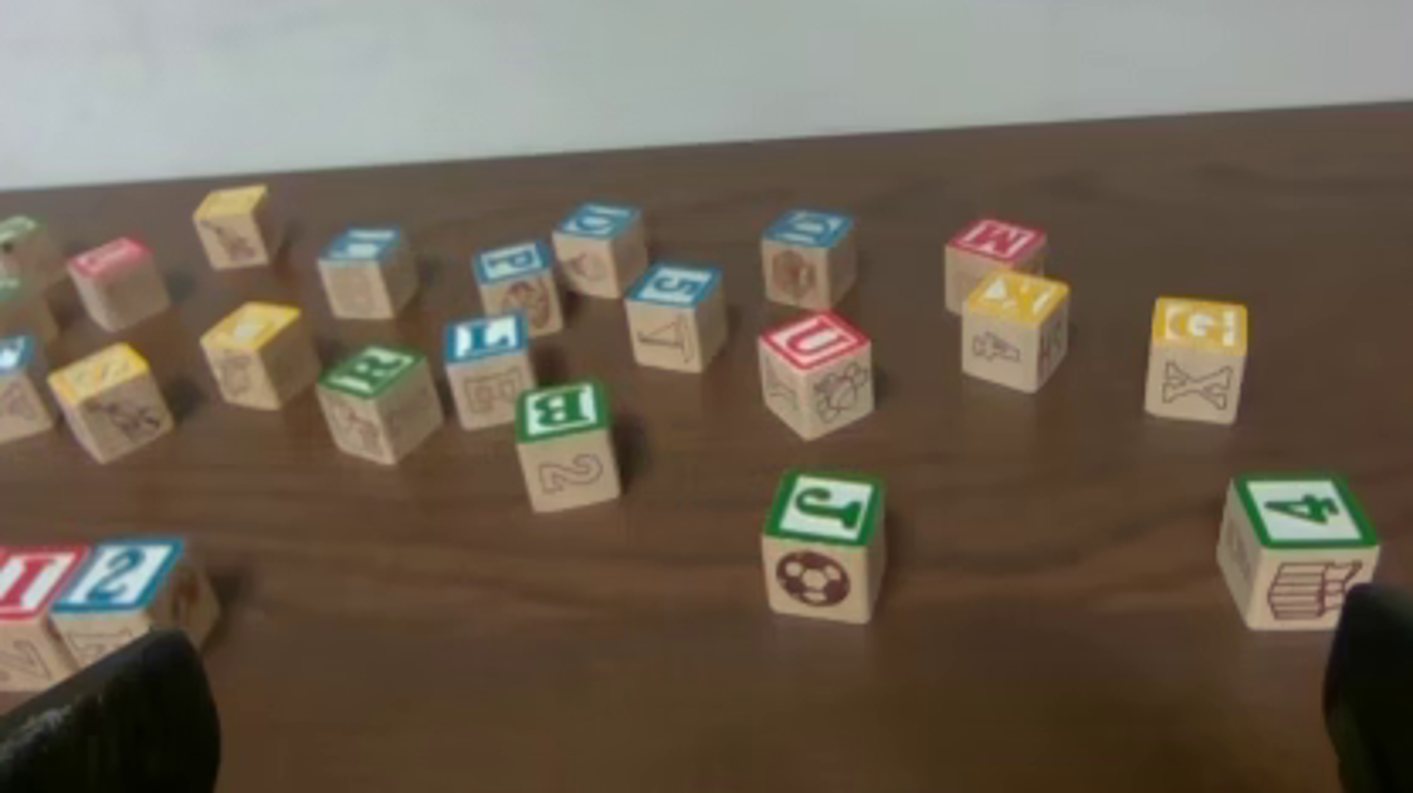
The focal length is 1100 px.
From the image, the width of the block located at (1299, 537) is estimated at 4.1cm.
The range from the camera to the block located at (1299, 537) is 28.8cm.
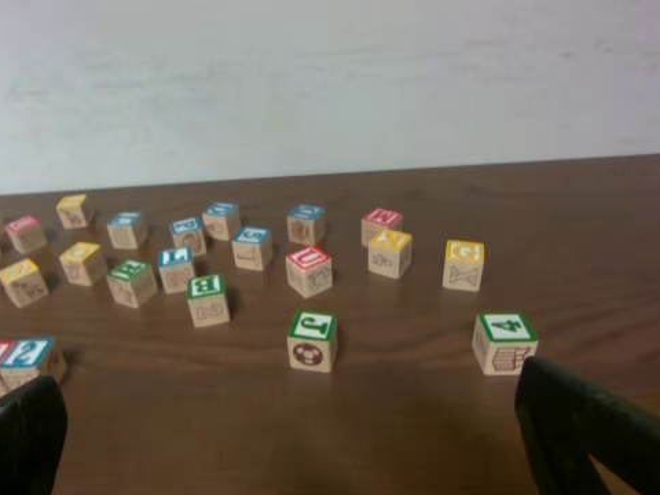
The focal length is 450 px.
The range from the camera to the block located at (505, 337) is 28.8cm.
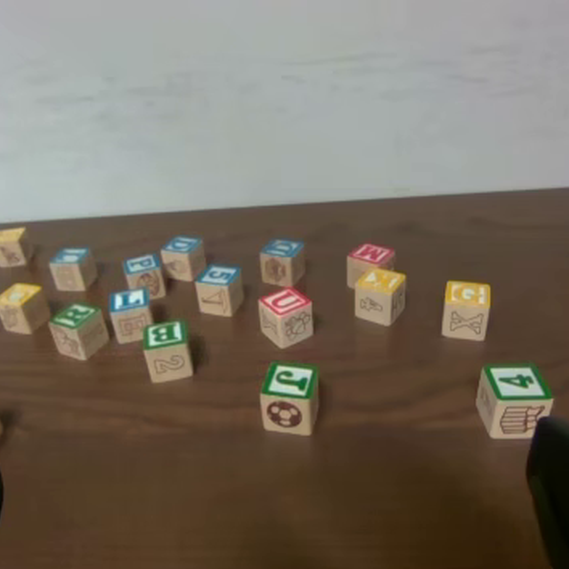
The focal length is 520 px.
The range from the camera to the block located at (515, 394) is 28.8cm.
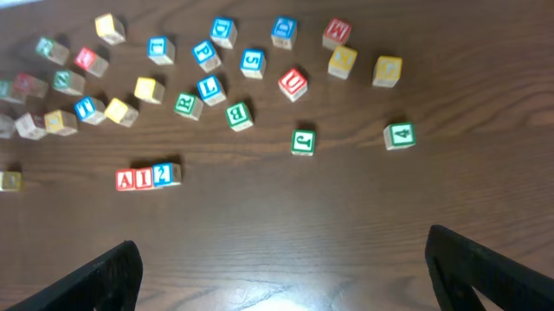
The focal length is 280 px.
The range from the camera to the block located at (293, 82) is 39.6cm.
